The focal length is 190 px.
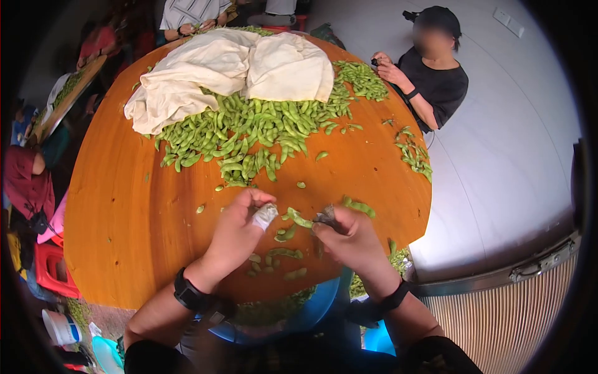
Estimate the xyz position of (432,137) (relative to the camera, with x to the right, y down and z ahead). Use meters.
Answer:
(0.795, -0.288, 0.879)

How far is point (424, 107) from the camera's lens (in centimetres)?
63.6

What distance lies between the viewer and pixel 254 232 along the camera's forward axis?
23.5cm

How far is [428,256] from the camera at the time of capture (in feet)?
3.19

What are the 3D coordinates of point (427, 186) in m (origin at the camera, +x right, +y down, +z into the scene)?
(0.362, 0.000, 0.433)

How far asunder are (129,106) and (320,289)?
0.76 metres

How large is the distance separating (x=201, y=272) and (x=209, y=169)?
210 mm

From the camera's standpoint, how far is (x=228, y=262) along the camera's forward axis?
0.22 meters

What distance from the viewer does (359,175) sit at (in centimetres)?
40.7

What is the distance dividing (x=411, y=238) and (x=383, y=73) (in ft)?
2.10

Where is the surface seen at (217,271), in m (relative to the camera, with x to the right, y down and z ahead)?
(-0.099, 0.107, 0.210)

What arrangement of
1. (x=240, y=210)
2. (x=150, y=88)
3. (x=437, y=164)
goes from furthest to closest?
1. (x=437, y=164)
2. (x=150, y=88)
3. (x=240, y=210)

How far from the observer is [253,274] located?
27.8cm

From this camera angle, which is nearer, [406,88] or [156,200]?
[156,200]

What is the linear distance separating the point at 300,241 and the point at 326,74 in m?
0.37

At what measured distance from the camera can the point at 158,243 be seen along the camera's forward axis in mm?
267

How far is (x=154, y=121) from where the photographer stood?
0.31 m

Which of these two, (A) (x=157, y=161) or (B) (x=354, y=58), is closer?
(A) (x=157, y=161)

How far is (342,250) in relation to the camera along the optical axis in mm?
225

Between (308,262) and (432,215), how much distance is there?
1.06 meters

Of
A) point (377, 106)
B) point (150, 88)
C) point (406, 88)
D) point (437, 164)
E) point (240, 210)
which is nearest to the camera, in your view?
point (240, 210)

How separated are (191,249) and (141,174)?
0.21 meters
